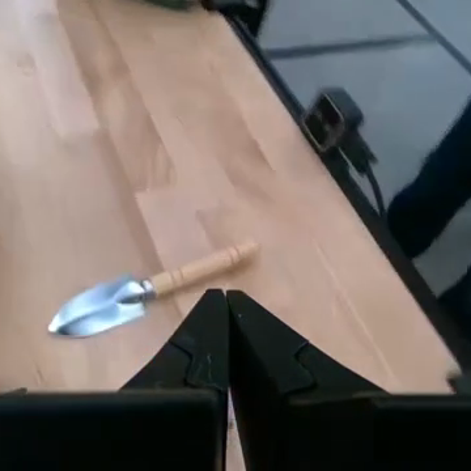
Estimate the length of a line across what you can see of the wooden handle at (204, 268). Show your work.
Physical size ≈ 9.1 cm
Edges: (154, 287), (258, 248)
Apparent size = sqrt((258 - 154)^2 + (287 - 248)^2) = 111 px
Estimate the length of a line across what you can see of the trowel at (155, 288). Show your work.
Physical size ≈ 16.7 cm
Edges: (49, 326), (255, 253)
Apparent size = sqrt((255 - 49)^2 + (326 - 253)^2) = 219 px
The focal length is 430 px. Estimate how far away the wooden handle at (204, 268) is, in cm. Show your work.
Distance from the camera = focal length * physical size / apparent size = 430 * 9.1 / 111 = 35.3 cm
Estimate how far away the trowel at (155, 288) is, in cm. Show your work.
Distance from the camera = focal length * physical size / apparent size = 430 * 16.7 / 219 = 32.8 cm
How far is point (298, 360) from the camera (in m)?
0.068
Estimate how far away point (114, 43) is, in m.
0.476
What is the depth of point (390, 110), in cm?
184.4
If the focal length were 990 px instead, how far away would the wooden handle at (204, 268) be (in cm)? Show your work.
Distance from the camera = focal length * physical size / apparent size = 990 * 9.1 / 111 = 81.2 cm
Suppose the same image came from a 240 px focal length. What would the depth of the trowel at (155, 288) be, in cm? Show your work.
Distance from the camera = focal length * physical size / apparent size = 240 * 16.7 / 219 = 18.3 cm
